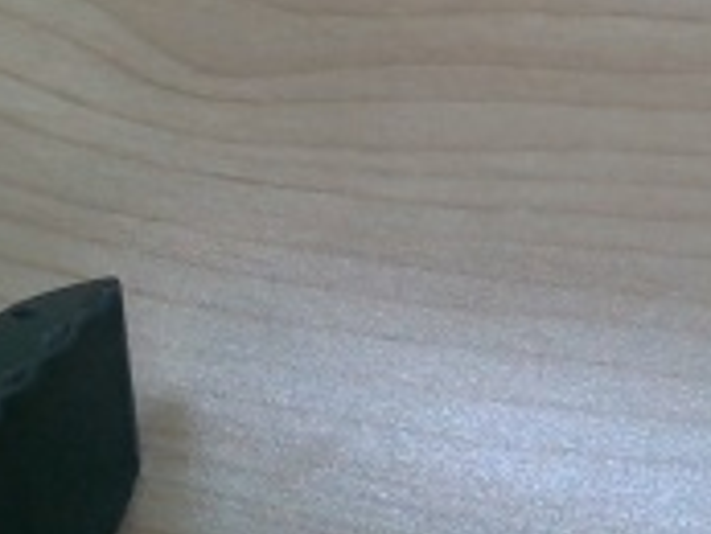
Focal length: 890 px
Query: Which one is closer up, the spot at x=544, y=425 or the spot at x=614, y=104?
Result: The spot at x=544, y=425.
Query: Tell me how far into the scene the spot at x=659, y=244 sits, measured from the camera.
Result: 11.3 centimetres.
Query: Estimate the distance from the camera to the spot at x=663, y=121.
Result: 12.2 centimetres.
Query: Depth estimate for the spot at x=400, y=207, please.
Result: 11.8 centimetres.
